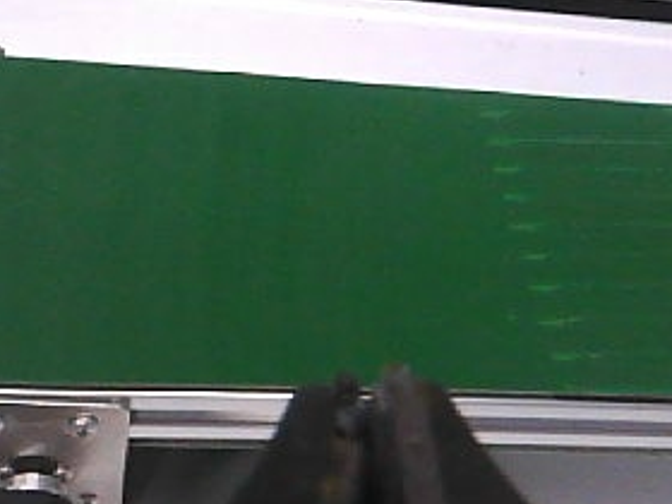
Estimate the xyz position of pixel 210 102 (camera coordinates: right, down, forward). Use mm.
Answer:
(-46, -54, 424)

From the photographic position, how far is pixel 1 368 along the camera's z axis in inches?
12.85

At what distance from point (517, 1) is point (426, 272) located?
30.6cm

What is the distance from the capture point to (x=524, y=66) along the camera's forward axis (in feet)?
1.953

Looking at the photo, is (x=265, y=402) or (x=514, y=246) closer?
(x=265, y=402)

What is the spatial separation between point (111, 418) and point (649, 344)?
166 mm

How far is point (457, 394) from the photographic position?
0.345 m

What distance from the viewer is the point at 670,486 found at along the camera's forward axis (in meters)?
0.422

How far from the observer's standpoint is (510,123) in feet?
1.446

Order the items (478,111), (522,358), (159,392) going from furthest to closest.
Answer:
1. (478,111)
2. (522,358)
3. (159,392)

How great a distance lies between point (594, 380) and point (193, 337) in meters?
0.120

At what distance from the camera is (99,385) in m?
0.327

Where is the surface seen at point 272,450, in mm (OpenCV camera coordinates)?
(-5, 16, 95)

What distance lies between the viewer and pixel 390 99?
439 mm

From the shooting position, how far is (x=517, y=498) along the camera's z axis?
0.086 metres

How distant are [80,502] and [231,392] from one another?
0.060 m

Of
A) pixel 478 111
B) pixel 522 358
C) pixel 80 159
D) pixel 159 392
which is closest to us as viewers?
pixel 159 392

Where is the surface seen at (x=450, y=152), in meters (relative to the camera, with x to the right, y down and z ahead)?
(0.041, -0.036, 0.423)

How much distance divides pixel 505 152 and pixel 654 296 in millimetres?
79

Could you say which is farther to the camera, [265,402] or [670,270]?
[670,270]

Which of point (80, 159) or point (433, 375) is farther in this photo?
point (80, 159)

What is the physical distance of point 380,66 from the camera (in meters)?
0.576

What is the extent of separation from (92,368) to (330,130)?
0.443 ft
